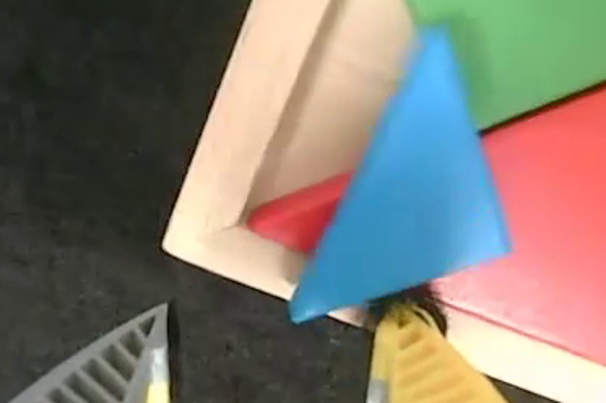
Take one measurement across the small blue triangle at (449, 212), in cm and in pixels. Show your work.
True size ≈ 2.3 cm
Edge pixels: (358, 168), (509, 241)
Size in pixels = √((509 − 358)² + (241 − 168)²) = 168 px
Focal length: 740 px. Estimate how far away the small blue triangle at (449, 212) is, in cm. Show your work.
Distance from the camera = focal length × true size / size in pixels = 740 × 2.3 / 168 = 10.1 cm
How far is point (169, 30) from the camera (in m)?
0.108
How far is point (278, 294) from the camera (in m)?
0.119
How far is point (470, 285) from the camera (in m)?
0.116
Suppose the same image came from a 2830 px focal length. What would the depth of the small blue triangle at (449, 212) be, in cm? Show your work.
Distance from the camera = focal length × true size / size in pixels = 2830 × 2.3 / 168 = 38.7 cm
